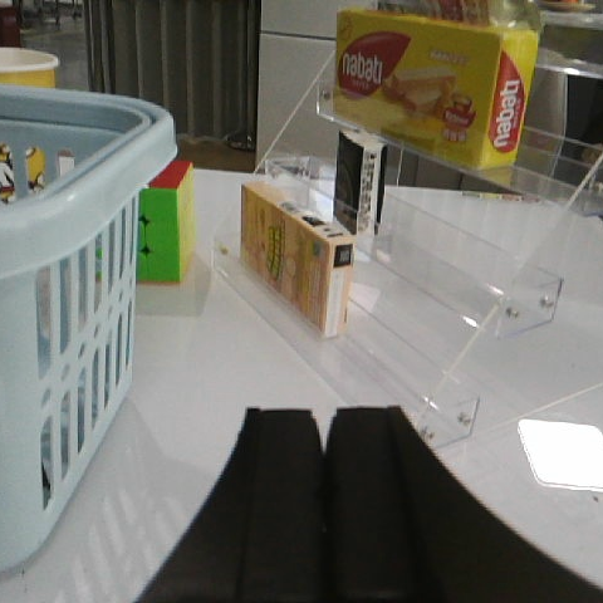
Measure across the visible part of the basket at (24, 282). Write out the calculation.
Physical size ≈ 24.9 cm
Edges: (45, 91), (45, 540)
Size in the image = 540 − 91 = 449 px
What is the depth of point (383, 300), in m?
0.576
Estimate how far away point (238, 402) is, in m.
0.423
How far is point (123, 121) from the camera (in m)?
0.362
